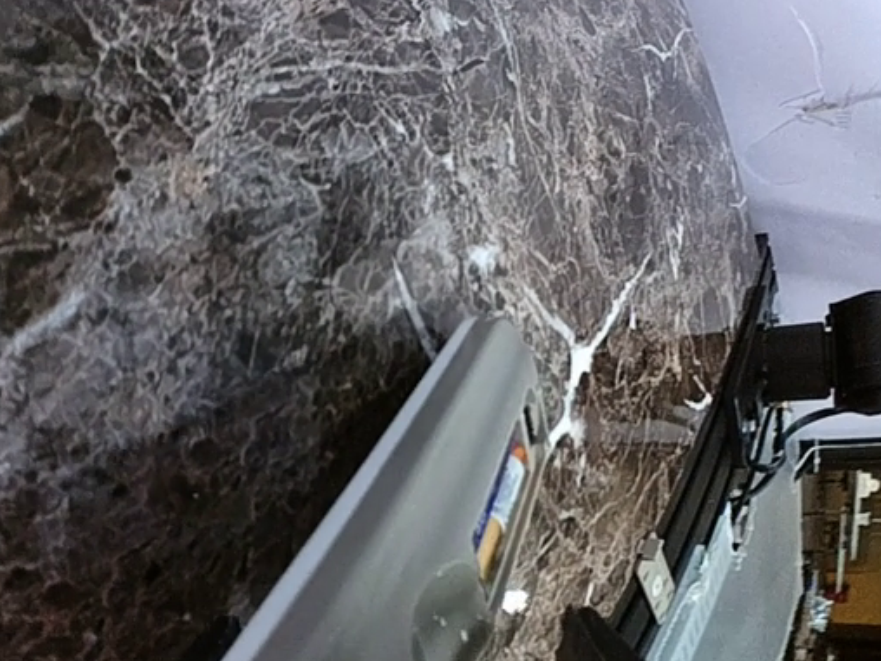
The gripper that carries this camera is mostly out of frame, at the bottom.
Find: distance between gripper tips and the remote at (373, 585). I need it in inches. approx. 0.9 in
